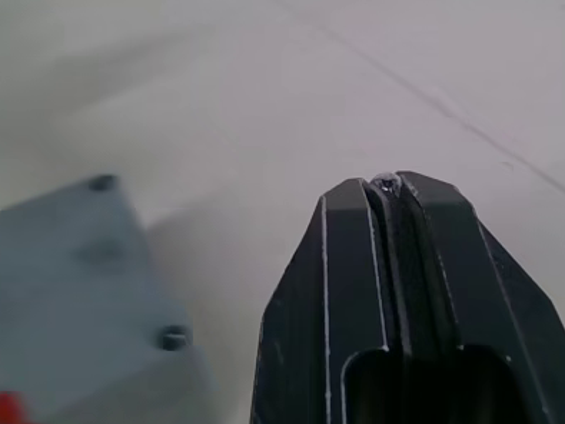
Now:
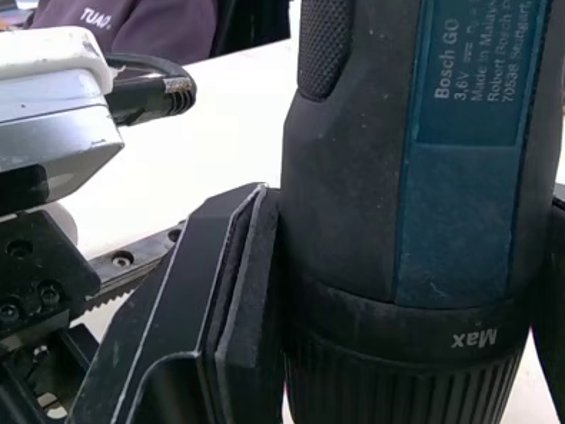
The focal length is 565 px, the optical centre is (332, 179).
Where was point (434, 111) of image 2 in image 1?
out of view
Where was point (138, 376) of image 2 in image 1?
on the gripper
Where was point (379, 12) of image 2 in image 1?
out of view
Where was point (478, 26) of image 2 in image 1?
out of view
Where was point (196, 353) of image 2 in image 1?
on the gripper
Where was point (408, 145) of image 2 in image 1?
out of view
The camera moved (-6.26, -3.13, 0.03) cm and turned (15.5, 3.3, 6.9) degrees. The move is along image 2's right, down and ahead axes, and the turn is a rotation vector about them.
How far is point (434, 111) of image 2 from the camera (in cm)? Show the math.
Match in image 1: out of view, so can't triangulate
Depth by eye ~ 6.3 cm
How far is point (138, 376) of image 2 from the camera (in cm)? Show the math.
Match in image 1: it moves with the camera, so can't triangulate
Depth by eye ~ 5.6 cm
